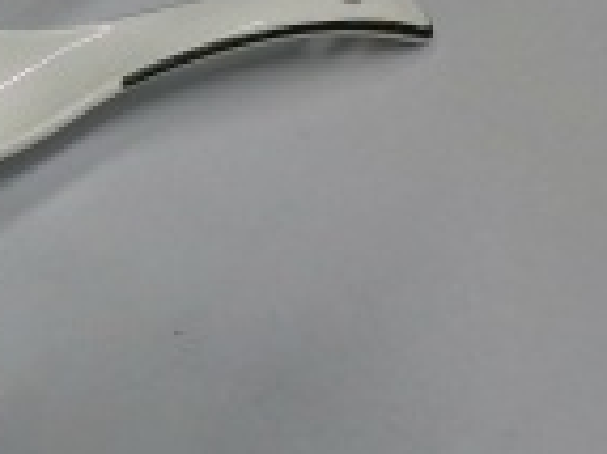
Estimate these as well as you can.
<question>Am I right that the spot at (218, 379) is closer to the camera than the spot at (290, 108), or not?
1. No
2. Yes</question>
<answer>2</answer>
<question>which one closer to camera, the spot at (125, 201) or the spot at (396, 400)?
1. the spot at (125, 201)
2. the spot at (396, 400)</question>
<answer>2</answer>
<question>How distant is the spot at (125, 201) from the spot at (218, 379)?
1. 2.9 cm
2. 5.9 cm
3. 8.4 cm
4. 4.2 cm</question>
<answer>4</answer>
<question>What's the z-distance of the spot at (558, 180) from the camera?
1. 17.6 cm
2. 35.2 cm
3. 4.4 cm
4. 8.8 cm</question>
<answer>1</answer>
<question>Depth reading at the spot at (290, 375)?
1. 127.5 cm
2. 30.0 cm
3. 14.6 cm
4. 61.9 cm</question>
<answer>3</answer>
